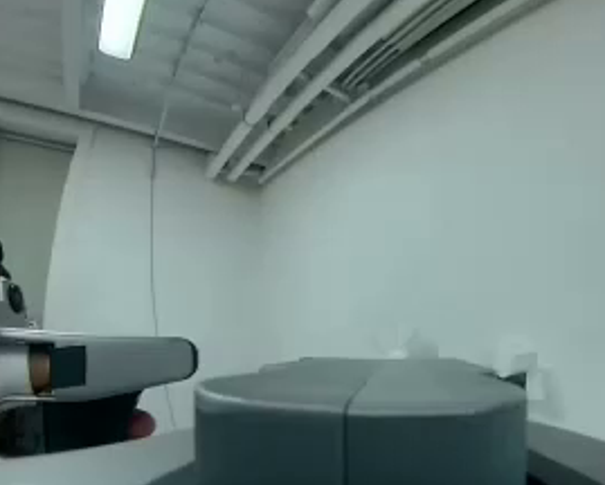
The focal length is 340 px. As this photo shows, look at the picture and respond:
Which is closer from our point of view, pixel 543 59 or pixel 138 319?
pixel 543 59

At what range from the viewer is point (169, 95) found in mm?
2475

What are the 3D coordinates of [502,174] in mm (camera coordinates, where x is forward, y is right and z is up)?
(1045, 696, 250)

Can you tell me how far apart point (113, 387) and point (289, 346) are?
85.91 inches

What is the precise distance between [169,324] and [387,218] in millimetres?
1864

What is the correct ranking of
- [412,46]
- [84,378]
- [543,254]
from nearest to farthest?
[84,378] → [543,254] → [412,46]

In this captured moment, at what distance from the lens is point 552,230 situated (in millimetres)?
857

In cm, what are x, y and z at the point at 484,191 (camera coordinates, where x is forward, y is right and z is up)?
(110.1, 65.2, 18.9)

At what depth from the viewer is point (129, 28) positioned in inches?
55.32

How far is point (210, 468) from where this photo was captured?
0.06 meters

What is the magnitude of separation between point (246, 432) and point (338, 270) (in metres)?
1.82

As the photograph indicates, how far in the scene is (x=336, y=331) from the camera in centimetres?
179.9

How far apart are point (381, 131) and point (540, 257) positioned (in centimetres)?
109.5

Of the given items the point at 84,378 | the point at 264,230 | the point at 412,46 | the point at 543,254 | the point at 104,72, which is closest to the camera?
the point at 84,378

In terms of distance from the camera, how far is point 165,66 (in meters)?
2.18

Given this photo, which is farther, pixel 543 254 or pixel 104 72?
pixel 104 72

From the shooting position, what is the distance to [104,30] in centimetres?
140.7

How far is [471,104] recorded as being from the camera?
1.20 metres

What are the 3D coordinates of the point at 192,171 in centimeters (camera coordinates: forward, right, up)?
(293.5, -95.4, 60.0)

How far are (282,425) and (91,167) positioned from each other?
120.58 inches

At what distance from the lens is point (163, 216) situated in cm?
274.2

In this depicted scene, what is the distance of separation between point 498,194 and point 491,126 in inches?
11.05
